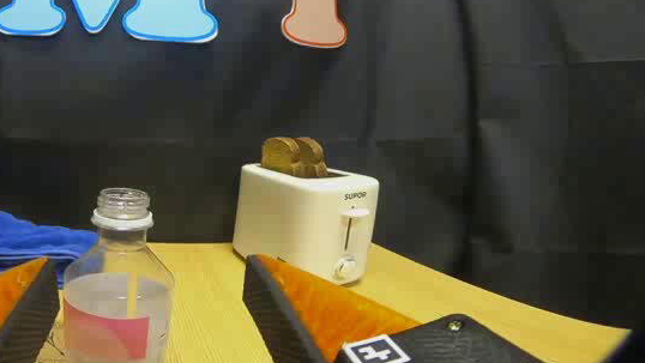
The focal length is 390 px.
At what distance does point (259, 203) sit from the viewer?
0.515 meters

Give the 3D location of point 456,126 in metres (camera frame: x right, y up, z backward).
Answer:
(0.282, 0.106, -0.765)

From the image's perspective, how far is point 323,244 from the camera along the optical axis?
1.466 feet

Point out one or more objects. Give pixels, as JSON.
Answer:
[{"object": "water bottle", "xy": [119, 324]}]

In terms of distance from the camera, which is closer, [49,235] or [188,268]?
[49,235]

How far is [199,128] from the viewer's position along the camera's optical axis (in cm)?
55.8

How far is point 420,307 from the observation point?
0.446 metres

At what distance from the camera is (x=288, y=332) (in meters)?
0.113

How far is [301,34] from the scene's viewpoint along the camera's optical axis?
2.013 ft

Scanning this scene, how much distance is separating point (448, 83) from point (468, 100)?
2.30 inches

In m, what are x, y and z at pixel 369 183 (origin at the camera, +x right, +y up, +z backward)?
(0.057, -0.005, -0.465)

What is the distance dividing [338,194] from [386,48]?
39.9 cm

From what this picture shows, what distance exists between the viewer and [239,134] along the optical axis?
590 millimetres

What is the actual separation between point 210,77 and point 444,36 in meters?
0.503

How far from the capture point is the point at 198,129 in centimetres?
55.7

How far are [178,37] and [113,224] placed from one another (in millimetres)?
457

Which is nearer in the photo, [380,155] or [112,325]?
[112,325]
